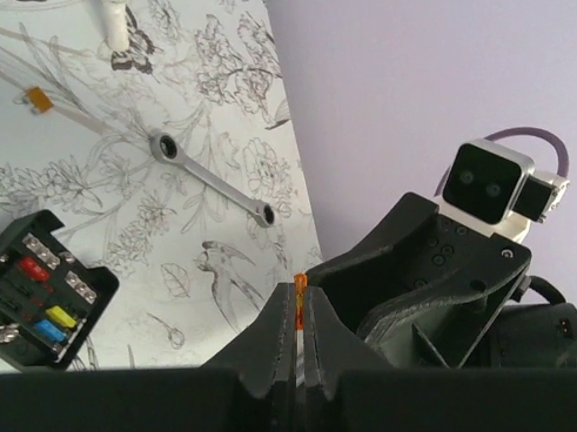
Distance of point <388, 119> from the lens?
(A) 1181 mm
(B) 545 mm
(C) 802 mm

(C)

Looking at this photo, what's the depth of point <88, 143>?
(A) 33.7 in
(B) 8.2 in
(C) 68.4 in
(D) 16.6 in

(D)

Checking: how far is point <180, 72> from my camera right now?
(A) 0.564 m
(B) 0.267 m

(A)

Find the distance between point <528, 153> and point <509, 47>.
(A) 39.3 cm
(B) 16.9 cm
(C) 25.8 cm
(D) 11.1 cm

(B)

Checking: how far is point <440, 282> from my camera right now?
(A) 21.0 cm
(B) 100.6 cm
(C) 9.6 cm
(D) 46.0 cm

(A)

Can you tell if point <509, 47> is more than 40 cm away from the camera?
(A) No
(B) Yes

(B)

